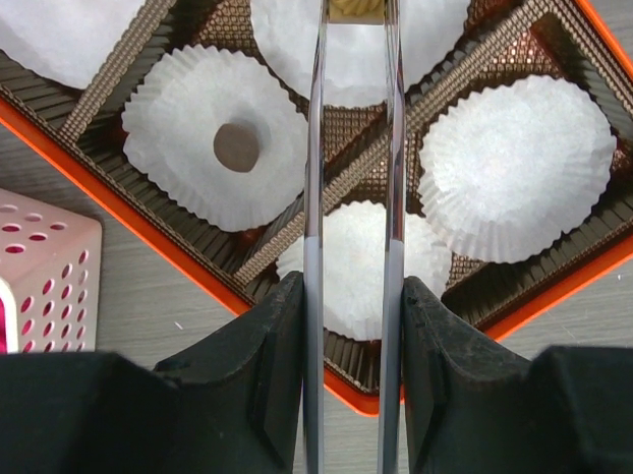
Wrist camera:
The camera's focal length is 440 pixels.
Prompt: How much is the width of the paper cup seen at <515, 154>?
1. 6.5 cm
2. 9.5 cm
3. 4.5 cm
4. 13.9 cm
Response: 2

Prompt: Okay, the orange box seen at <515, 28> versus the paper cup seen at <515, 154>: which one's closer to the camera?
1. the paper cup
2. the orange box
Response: 2

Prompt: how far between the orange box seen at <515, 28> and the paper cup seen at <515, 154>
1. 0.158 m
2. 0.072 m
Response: 2

